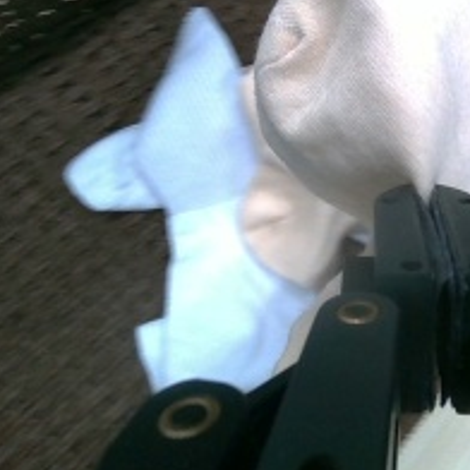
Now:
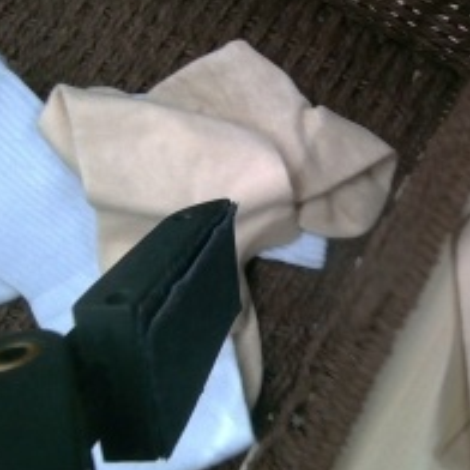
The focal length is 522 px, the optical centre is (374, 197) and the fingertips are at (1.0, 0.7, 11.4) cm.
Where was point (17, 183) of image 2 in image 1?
[197, 120]
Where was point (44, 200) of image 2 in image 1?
[211, 140]
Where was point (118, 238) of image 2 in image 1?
[265, 188]
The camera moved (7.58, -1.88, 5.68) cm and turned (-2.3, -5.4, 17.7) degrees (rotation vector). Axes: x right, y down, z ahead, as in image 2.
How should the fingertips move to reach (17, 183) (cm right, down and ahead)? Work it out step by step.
Same point in image 1: (197, 120)
Lens distortion: small
With the camera's turn undone = (197, 120) rotated by (2.3, 5.4, -17.7) degrees = (231, 150)
Parallax in x = 231 - 17 = 214 px
Pixels from centre = 231 - 374 = -143 px
Depth = (focal length × move right - pixels from centre × move ahead) / parallax = (522 × 7.58 - (-143) × 5.68) / 214 = (3956.76 - (-812.24)) / 214 = 4769 / 214 = 22.3 cm
Right of the camera = (x - centre x) × depth / focal length = (17 - 374) × 22.3 / 522 = -15.3 cm
Down from the camera = (y - centre y) × depth / focal length = (183 - 197) × 22.3 / 522 = -0.6 cm
Offset = (right, down, depth) - fingertips = (-15.3, -0.6, 22.3) - (1.0, 0.7, 11.4) = (-16.3, -1.3, 10.9) cm
Between the fingers? no
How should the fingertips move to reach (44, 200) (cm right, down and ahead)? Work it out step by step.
Same point in image 1: (211, 140)
Lens distortion: small
With the camera's turn undone = (211, 140) rotated by (2.3, 5.4, -17.7) degrees = (250, 165)
Parallax in x = 250 - 44 = 206 px
Pixels from centre = 250 - 374 = -124 px
Depth = (focal length × move right - pixels from centre × move ahead) / parallax = (522 × 7.58 - (-124) × 5.68) / 206 = (3956.76 - (-704.32)) / 206 = 4661.08 / 206 = 22.6 cm
Right of the camera = (x - centre x) × depth / focal length = (44 - 374) × 22.6 / 522 = -14.3 cm
Down from the camera = (y - centre y) × depth / focal length = (200 - 197) × 22.6 / 522 = 0.1 cm
Offset = (right, down, depth) - fingertips = (-14.3, 0.1, 22.6) - (1.0, 0.7, 11.4) = (-15.3, -0.6, 11.2) cm
Between the fingers? no
